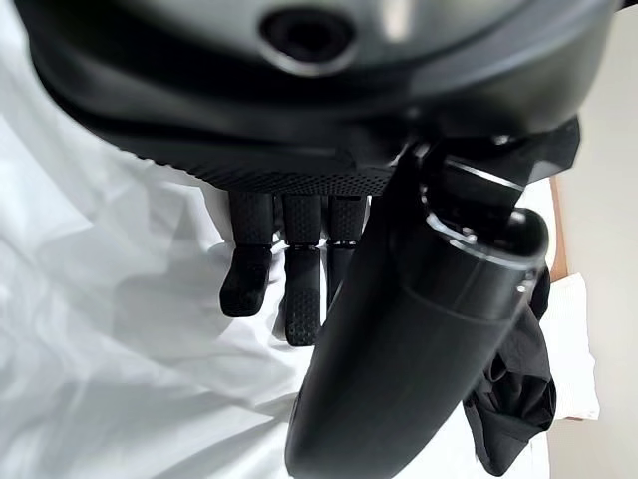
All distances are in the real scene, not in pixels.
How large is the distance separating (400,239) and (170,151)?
0.161ft

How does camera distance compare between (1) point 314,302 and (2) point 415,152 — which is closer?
(2) point 415,152

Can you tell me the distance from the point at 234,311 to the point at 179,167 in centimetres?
7.0

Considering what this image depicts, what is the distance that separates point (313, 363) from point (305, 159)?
1.96 inches

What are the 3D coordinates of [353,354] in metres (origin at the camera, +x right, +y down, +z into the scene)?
(0.004, 0.023, 0.066)

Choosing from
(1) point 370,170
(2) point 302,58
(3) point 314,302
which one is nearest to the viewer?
(2) point 302,58

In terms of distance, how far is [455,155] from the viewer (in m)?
0.058

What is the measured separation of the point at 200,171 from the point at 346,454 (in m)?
0.079

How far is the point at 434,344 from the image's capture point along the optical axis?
0.058m

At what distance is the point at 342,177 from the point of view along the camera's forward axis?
0.281 ft

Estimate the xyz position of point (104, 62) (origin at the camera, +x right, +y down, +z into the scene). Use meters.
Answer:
(-0.034, -0.028, 0.045)

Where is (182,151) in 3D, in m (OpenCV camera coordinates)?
(-0.030, -0.020, 0.061)

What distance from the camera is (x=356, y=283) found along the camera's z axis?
6.5 cm

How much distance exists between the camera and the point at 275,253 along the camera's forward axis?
0.148 meters

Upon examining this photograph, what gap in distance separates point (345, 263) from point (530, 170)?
93 mm

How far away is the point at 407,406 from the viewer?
0.217 feet

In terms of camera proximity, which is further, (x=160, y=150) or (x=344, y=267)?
(x=344, y=267)

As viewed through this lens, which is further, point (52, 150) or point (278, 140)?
point (52, 150)

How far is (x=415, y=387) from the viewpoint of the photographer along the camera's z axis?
0.063m

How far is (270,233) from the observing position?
0.453 ft

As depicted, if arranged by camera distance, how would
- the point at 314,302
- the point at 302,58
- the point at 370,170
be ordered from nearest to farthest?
the point at 302,58 → the point at 370,170 → the point at 314,302

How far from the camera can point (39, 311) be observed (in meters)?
0.134
